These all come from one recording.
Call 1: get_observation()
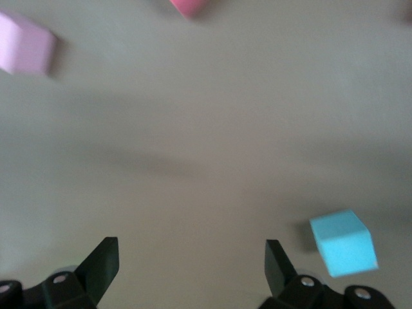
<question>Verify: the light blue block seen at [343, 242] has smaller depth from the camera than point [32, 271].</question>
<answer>yes</answer>
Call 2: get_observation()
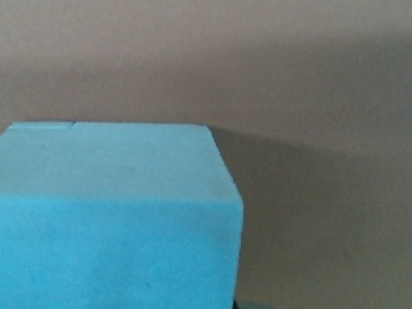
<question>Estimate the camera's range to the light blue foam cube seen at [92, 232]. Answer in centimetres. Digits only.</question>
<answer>9.8</answer>
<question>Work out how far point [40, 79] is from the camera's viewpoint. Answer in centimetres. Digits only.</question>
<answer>14.0</answer>
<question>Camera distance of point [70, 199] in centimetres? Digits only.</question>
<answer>9.5</answer>
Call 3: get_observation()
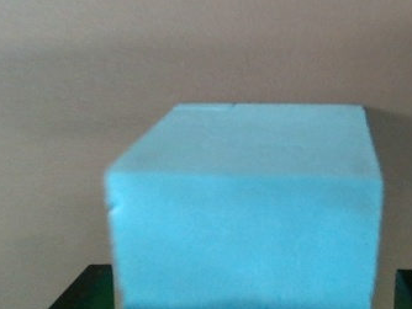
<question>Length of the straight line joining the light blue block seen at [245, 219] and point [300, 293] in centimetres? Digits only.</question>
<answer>2.2</answer>
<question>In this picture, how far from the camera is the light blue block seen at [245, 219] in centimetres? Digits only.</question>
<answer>10.6</answer>
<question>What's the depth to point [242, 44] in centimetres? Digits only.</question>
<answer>14.7</answer>
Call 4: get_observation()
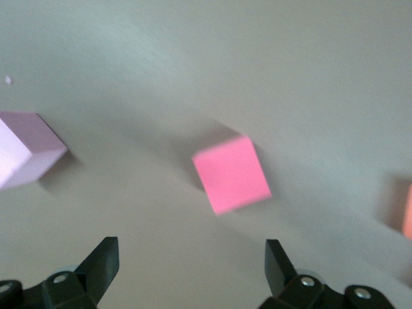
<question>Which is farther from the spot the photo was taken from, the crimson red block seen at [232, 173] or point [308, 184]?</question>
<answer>point [308, 184]</answer>
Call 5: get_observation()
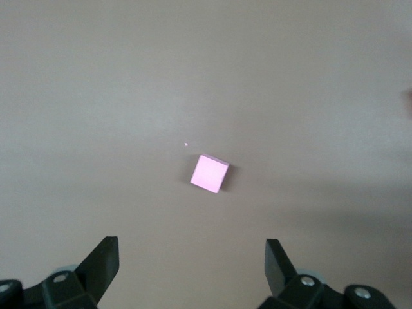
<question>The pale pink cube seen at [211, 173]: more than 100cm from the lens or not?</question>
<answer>no</answer>
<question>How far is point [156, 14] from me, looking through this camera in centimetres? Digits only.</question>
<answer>57.2</answer>
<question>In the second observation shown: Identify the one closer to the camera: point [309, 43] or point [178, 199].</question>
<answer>point [178, 199]</answer>
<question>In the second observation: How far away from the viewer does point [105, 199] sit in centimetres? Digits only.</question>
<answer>9.6</answer>
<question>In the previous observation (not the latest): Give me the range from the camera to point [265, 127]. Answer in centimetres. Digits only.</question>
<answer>29.7</answer>
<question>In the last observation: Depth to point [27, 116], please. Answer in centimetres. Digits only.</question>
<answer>62.1</answer>
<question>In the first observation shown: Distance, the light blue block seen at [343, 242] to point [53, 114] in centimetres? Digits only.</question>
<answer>47.1</answer>
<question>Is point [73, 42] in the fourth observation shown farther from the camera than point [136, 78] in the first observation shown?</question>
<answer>no</answer>
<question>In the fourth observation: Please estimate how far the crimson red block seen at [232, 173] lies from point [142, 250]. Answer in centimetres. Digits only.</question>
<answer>17.2</answer>
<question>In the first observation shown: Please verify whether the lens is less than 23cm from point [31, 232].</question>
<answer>no</answer>
